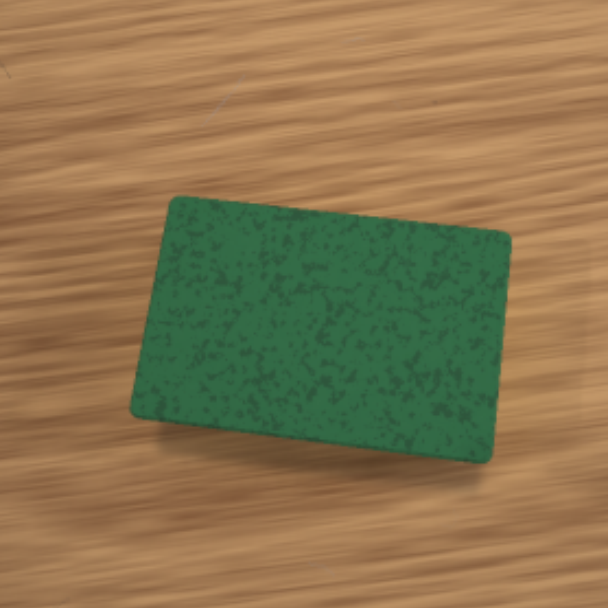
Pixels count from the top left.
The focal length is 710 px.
Prompt: The sponge @ (x=326, y=329) within 10 inches of the fingers' ends?
Response: Yes.

Prompt: How far should the hand move laterally to line up with point (x=53, y=134)? Use inches.
Response: Left 3.8 inches.

Prompt: Which direction along each gripper axis, and how far, to get the fingertips on point (x=449, y=136)? Use inches.
Response: Right 1.4 inches, up 2.2 inches, forward 6.0 inches.

